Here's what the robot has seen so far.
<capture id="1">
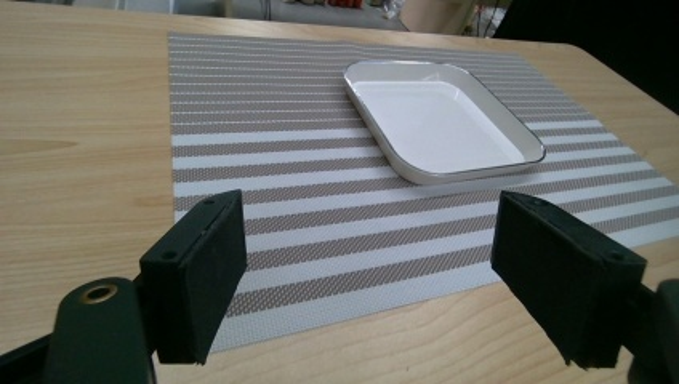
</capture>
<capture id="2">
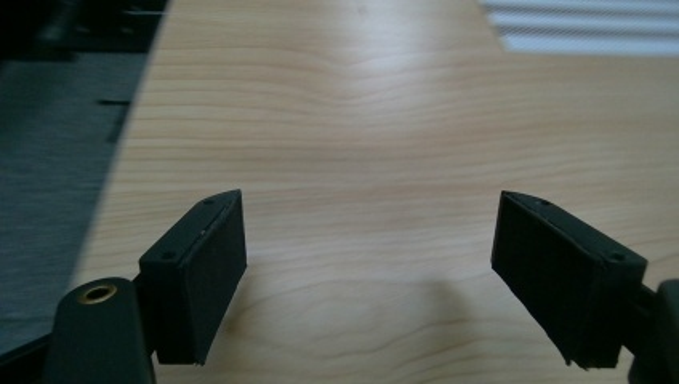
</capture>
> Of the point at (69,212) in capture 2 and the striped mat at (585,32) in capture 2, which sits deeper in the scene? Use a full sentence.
When the point at (69,212) in capture 2 and the striped mat at (585,32) in capture 2 are compared by camera distance, the farther is the point at (69,212) in capture 2.
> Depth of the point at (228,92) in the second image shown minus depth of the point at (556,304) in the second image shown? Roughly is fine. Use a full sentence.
The difference in camera distance, the point at (228,92) in the second image shown minus the point at (556,304) in the second image shown, is 8 cm.
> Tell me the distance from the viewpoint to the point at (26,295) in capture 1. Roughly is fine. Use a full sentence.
The image puts the point at (26,295) in capture 1 at a depth of 16 cm.
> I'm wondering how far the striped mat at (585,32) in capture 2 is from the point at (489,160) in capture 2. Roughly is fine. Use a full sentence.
As the crow flies, the point at (489,160) in capture 2 to the striped mat at (585,32) in capture 2 is 13 cm.
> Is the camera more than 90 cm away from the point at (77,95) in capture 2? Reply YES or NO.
YES
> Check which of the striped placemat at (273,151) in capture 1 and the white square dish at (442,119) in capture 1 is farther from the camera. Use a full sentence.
Measured from the camera, the farther of the striped placemat at (273,151) in capture 1 and the white square dish at (442,119) in capture 1 is the white square dish.
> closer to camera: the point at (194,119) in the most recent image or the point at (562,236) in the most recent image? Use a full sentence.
Between the point at (194,119) in the most recent image and the point at (562,236) in the most recent image, the one that comes first in depth is the point at (562,236) in the most recent image.
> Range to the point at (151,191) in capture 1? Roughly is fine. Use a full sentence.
The depth of the point at (151,191) in capture 1 is 21 cm.
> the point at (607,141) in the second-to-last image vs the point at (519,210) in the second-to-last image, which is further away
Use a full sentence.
Comparing how far the point at (607,141) in the second-to-last image and the point at (519,210) in the second-to-last image are from the camera, the farther is the point at (607,141) in the second-to-last image.
